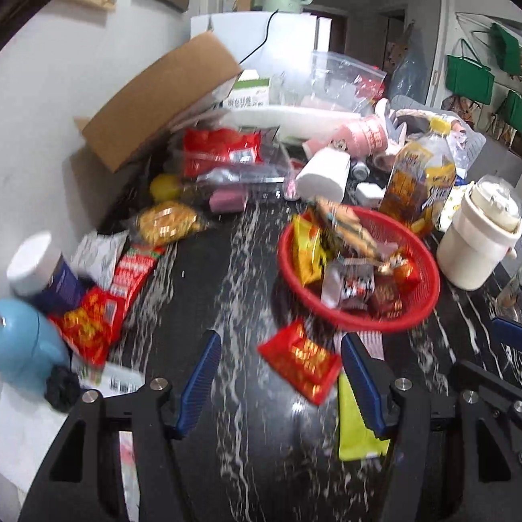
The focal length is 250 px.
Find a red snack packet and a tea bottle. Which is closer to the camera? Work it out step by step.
Red snack packet: pixel (300, 361), depth ≈ 20.3 cm
Tea bottle: pixel (416, 185), depth ≈ 27.5 cm
Comparison: 20.3 < 27.5
Answer: red snack packet
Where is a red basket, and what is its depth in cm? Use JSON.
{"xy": [420, 312], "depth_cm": 19.8}
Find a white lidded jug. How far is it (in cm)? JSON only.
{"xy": [476, 240], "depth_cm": 23.1}
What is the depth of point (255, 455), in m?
0.165
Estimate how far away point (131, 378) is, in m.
0.193
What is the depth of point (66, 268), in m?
0.211
